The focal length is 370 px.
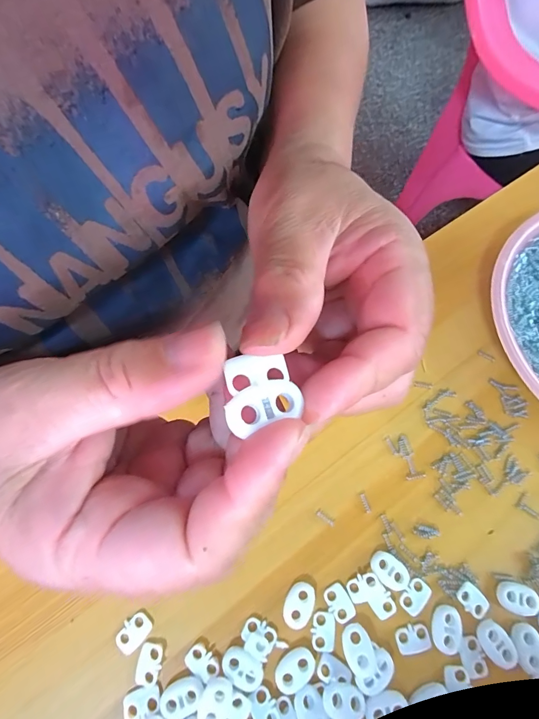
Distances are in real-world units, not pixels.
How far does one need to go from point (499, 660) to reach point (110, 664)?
206mm

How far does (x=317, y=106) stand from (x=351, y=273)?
0.376 ft

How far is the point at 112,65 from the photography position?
0.14 m

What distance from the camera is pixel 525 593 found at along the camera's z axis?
20.4 cm

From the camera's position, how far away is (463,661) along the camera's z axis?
19.6 cm

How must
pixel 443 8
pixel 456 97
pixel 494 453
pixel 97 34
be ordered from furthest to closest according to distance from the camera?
pixel 443 8
pixel 456 97
pixel 494 453
pixel 97 34

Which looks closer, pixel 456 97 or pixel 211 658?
pixel 211 658

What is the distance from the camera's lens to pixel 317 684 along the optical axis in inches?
7.49

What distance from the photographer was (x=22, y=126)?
0.443 feet

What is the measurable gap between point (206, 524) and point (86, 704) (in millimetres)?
190

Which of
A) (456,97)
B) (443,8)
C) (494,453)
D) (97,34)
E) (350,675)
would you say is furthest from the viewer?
(443,8)

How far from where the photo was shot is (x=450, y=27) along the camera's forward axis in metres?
1.32

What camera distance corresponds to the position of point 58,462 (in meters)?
0.10

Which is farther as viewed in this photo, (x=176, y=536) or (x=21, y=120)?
(x=21, y=120)

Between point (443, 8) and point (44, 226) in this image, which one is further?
point (443, 8)

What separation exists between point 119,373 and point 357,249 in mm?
85

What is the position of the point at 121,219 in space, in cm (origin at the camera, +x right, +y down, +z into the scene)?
(-6.9, -6.5, 16.9)

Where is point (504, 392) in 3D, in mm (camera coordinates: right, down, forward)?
(160, 23, 248)

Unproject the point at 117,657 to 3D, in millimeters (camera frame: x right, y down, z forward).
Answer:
(-81, 159, 195)

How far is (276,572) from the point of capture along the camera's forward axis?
21.2 cm

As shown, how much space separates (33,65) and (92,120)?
23 millimetres

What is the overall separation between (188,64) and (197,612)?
0.874 feet

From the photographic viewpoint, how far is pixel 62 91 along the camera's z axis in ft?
0.45
